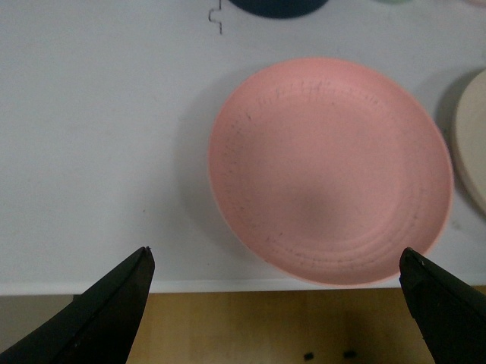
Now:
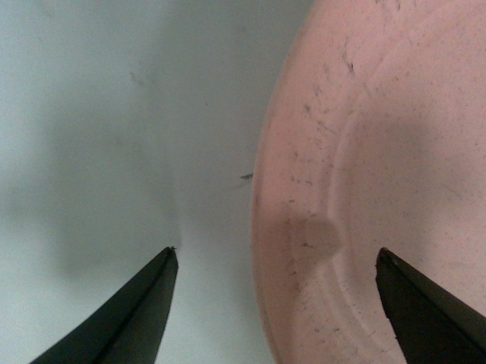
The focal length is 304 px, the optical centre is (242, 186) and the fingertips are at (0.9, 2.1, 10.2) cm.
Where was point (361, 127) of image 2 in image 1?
[253, 136]
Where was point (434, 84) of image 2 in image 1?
[280, 125]
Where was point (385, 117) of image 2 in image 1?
[262, 134]
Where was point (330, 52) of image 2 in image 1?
[241, 111]
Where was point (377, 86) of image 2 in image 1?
[259, 124]
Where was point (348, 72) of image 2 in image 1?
[248, 118]
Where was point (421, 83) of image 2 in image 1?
[275, 124]
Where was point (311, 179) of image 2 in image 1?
[231, 149]
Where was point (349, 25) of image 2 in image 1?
[247, 104]
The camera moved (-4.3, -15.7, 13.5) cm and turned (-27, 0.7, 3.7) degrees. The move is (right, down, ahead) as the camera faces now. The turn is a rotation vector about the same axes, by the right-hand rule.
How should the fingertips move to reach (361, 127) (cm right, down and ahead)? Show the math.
Same point in image 1: (253, 136)
Lens distortion: small
Without the rotation = (253, 136) rotated by (27, -0.7, -3.7) degrees = (242, -38)
Shift in y = -38 - 127 = -165 px
Pixels from centre = -38 - 186 = -224 px
Depth = (focal length × move down - pixels from centre × move ahead) / shift = (304 × (-15.7) - (-224) × 13.5) / (-165) = (-4772.8 - (-3024)) / (-165) = -1748.8 / (-165) = 10.6 cm
Right of the camera = (x - centre x) × depth / focal length = (361 - 242) × 10.6 / 304 = 4.1 cm
Down from the camera = (y - centre y) × depth / focal length = (127 - 186) × 10.6 / 304 = -2.1 cm
Offset = (right, down, depth) - fingertips = (4.1, -2.1, 10.6) - (0.9, 2.1, 10.2) = (3.2, -4.2, 0.4) cm
Between the fingers? no
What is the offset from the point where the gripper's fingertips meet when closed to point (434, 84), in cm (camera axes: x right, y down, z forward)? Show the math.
Same point in image 1: (280, 125)
Lens distortion: small
Without the rotation = (280, 125) rotated by (27, -0.7, -3.7) degrees = (275, -57)
Shift in x = 275 - 434 = -159 px
Pixels from centre = 275 - 242 = 33 px
Depth = (focal length × move right - pixels from centre × move ahead) / shift = (304 × (-4.3) - 33 × 13.5) / (-159) = (-1307.2 - 445.5) / (-159) = -1752.7 / (-159) = 11.0 cm
Right of the camera = (x - centre x) × depth / focal length = (434 - 242) × 11.0 / 304 = 6.9 cm
Down from the camera = (y - centre y) × depth / focal length = (84 - 186) × 11.0 / 304 = -3.7 cm
Offset = (right, down, depth) - fingertips = (6.9, -3.7, 11.0) - (0.9, 2.1, 10.2) = (6.0, -5.8, 0.8) cm
Between the fingers? no
